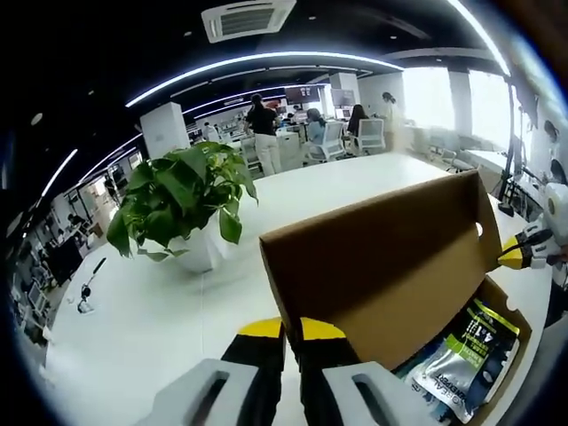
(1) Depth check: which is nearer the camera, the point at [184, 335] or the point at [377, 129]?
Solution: Comparing how far the point at [184, 335] and the point at [377, 129] are from the camera, the nearer is the point at [184, 335].
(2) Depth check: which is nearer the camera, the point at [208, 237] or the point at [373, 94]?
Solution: Comparing how far the point at [208, 237] and the point at [373, 94] are from the camera, the nearer is the point at [208, 237].
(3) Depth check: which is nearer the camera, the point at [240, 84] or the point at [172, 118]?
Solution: Comparing how far the point at [240, 84] and the point at [172, 118] are from the camera, the nearer is the point at [172, 118].
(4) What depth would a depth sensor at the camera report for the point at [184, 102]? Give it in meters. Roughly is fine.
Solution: The camera depth at the point at [184, 102] is 3.9 m.
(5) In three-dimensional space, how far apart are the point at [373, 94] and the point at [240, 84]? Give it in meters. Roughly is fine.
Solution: The estimated distance from the point at [240, 84] to the point at [373, 94] is 4.0 m.
